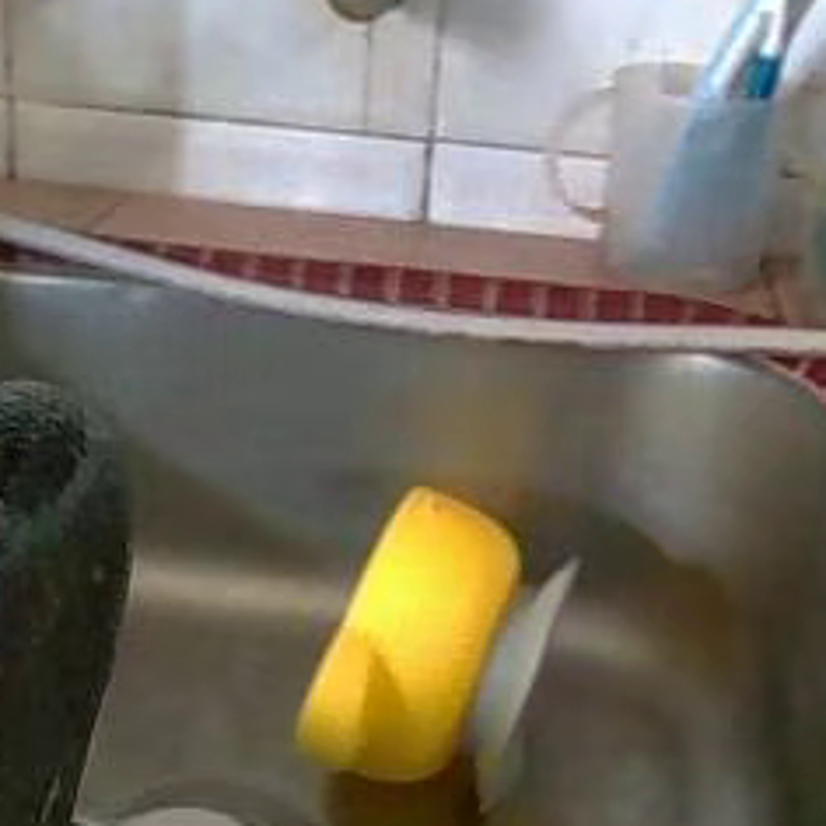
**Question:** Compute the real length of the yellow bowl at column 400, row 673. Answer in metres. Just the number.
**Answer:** 0.097

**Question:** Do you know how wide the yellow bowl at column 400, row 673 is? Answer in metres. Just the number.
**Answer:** 0.048

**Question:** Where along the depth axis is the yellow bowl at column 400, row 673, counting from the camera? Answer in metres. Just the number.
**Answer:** 0.463

